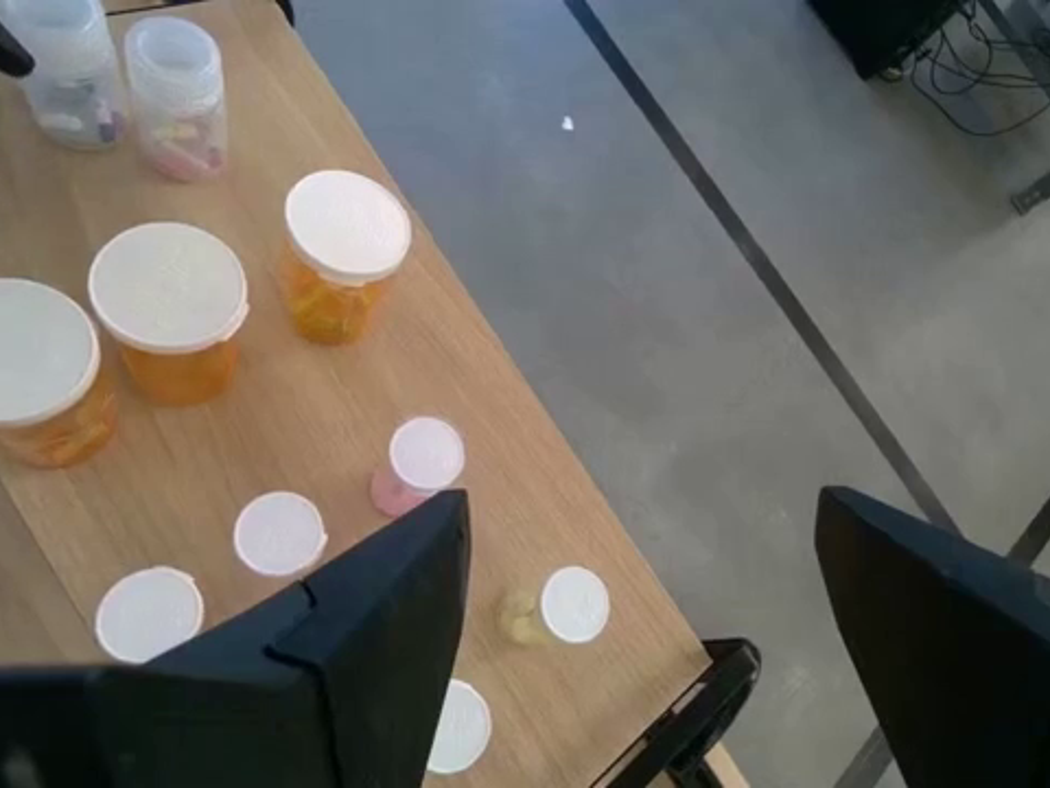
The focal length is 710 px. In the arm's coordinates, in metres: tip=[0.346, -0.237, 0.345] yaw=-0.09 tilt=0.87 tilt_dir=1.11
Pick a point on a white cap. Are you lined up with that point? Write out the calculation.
White cap: pixel (1, 353)
Where the gripper would land, going straight down: (412, 645)
Gap right in the picture ≈ -0.139 m
Gap up in the picture ≈ 0.069 m
Picture right, in the arm's axes = (cos(yaw), sin(yaw)) = (cos(-0.09), sin(-0.09)) = (0.996, -0.090)
Picture up, in the arm's axes = (-sin(yaw), cos(yaw)) = (0.090, 0.996)
Move = gap right × picture right + gap up × picture up = -0.139 × (0.996, -0.090) + 0.069 × (0.090, 0.996) = (-0.132, 0.081) m
New position = tip + move = (0.346, -0.237) + (-0.132, 0.081) = (0.214, -0.156) m
Distance to move = √((-0.132)² + 0.081²) = 0.155 m
Lined up (within 0.02 m)? 0.155 ≥ 0.02, so no
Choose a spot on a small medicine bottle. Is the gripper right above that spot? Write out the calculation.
Small medicine bottle: pixel (346, 217)
Where the gripper would land, going straight down: (412, 645)
Gap right in the picture ≈ -0.052 m
Gap up in the picture ≈ 0.143 m
Picture right, in the arm's axes = (cos(yaw), sin(yaw)) = (cos(-0.09), sin(-0.09)) = (0.996, -0.090)
Picture up, in the arm's axes = (-sin(yaw), cos(yaw)) = (0.090, 0.996)
Move = gap right × picture right + gap up × picture up = -0.052 × (0.996, -0.090) + 0.143 × (0.090, 0.996) = (-0.039, 0.147) m
New position = tip + move = (0.346, -0.237) + (-0.039, 0.147) = (0.307, -0.090) m
Distance to move = √((-0.039)² + 0.147²) = 0.152 m
Lined up (within 0.02 m)? 0.152 ≥ 0.02, so no
